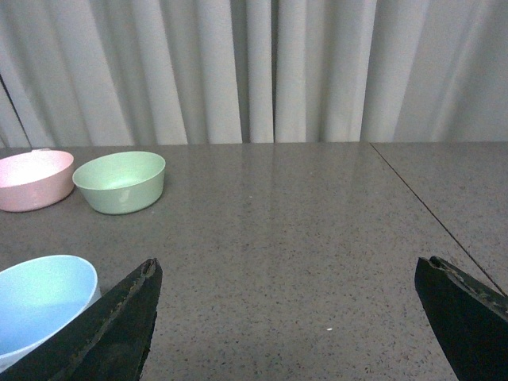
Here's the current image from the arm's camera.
**Cropping away the half of the image with the green bowl at (112, 194), which half would be kept, left or right?
(A) left
(B) right**
(B) right

**To centre the green bowl at (112, 194) in a zoomed-in view, which direction should the view window pan, right or left?
(A) left
(B) right**
(A) left

**Does dragging the pink bowl at (27, 184) leftward take it away from the middle of the image?
(A) yes
(B) no**
(A) yes

